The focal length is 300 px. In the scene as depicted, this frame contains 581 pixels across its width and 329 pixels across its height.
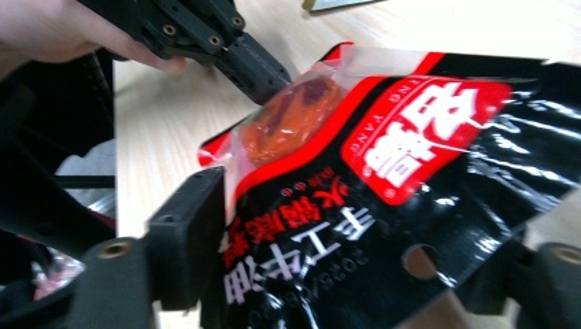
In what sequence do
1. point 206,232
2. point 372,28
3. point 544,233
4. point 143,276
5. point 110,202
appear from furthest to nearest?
point 110,202 > point 372,28 > point 544,233 > point 206,232 > point 143,276

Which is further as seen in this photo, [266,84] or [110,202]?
[110,202]

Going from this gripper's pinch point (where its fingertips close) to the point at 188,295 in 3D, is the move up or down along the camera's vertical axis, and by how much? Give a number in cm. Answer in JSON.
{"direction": "down", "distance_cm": 2.3}

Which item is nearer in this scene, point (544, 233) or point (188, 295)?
point (188, 295)

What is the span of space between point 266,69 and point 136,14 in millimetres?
69

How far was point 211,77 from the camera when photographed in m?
0.238

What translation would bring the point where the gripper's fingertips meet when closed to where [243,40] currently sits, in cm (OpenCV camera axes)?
(-3.5, -7.5, 5.3)

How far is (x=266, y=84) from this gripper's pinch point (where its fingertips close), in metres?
0.078

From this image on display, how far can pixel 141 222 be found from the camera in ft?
0.598

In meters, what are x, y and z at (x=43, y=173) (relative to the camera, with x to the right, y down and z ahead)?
(-0.254, 0.009, 0.304)

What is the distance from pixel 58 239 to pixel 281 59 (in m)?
0.330

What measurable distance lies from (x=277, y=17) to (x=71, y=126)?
1.136 meters

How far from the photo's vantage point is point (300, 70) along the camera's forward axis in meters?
0.198

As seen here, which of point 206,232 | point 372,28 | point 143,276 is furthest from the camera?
point 372,28

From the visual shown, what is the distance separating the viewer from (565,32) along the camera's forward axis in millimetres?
137

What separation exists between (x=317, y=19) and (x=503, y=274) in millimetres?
206

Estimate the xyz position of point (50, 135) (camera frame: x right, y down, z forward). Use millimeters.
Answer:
(-855, -104, 1052)

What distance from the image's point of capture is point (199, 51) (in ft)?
0.518

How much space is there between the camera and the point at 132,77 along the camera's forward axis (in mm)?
296

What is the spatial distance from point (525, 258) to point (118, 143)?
26.4 cm

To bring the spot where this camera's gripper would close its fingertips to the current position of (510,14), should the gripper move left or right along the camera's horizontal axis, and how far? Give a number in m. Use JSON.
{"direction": "right", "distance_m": 0.106}

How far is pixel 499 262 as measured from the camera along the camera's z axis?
67mm

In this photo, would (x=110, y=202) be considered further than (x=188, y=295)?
Yes

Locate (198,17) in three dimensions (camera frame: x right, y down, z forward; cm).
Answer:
(-5.1, -8.2, 16.5)

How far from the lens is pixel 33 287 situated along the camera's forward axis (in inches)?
10.68

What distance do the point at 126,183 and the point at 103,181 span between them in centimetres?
107.1

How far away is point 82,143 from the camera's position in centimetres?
111.6
